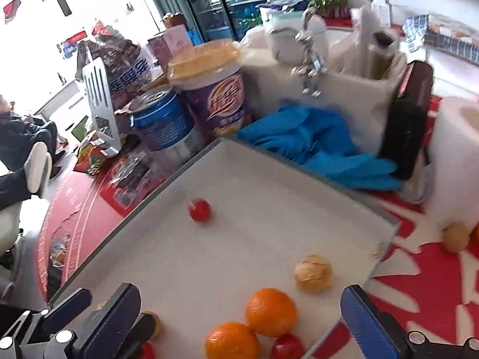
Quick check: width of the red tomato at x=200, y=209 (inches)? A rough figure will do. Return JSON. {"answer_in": 1}
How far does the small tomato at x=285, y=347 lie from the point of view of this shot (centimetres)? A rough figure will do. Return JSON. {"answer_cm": 14}
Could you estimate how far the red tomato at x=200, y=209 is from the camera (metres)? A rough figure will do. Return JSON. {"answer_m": 0.23}
